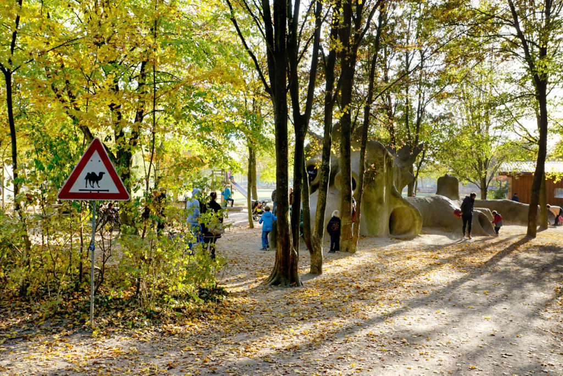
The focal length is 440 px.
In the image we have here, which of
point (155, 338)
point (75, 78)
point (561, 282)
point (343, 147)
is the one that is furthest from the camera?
point (343, 147)

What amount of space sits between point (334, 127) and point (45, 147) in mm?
11702

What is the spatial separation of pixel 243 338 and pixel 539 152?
54.6 ft

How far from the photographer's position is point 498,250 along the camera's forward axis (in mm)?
14828

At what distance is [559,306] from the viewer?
7789 millimetres

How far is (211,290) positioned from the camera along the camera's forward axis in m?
7.30

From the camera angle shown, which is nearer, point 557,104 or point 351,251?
point 351,251

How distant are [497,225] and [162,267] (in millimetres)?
18026

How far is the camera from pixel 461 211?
1792 cm

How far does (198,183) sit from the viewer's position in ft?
20.5

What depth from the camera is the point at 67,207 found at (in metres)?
6.41

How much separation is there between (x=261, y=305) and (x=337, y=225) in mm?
6421

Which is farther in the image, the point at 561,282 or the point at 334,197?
the point at 334,197

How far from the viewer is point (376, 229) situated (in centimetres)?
1748

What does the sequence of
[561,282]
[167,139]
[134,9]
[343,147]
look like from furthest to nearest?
[167,139] > [343,147] > [561,282] > [134,9]

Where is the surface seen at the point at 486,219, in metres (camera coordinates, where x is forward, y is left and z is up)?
(20.67, -9.71, -1.51)

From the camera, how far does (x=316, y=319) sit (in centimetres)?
658

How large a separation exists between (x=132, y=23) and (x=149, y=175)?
229 centimetres

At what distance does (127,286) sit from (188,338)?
4.03 ft

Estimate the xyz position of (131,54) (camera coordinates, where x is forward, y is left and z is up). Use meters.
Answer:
(6.43, 2.21, 1.96)

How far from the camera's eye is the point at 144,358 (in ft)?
15.4

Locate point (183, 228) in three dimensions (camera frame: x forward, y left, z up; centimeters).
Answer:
(638, 144, -59)

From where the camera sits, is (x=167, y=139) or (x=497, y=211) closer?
(x=167, y=139)
